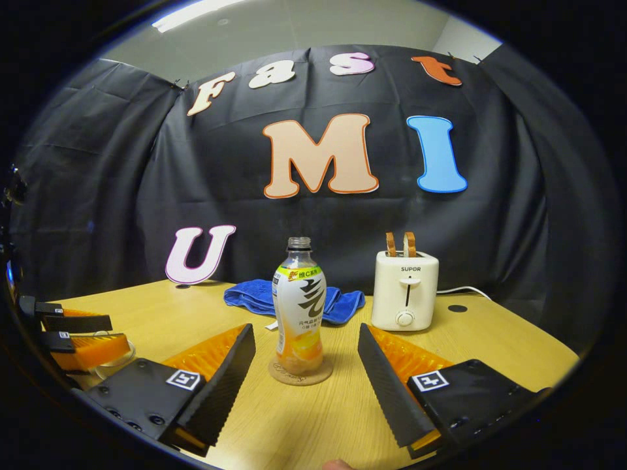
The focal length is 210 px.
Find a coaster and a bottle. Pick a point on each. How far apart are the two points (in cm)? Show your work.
Coaster: pixel (319, 376), depth ~ 23.8 cm
Bottle: pixel (298, 289), depth ~ 21.7 cm
Gap in the image plane ~ 16.2 cm
Depth gap = 23.8 - 21.7 = 2.1 cm
Total distance = sqrt(gap in the image plane**2 + depth gap**2) = sqrt(16.2**2 + 2.1**2) = 16.3 cm
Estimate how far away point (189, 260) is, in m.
0.778
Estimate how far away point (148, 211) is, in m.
0.781
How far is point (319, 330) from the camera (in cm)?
23.9
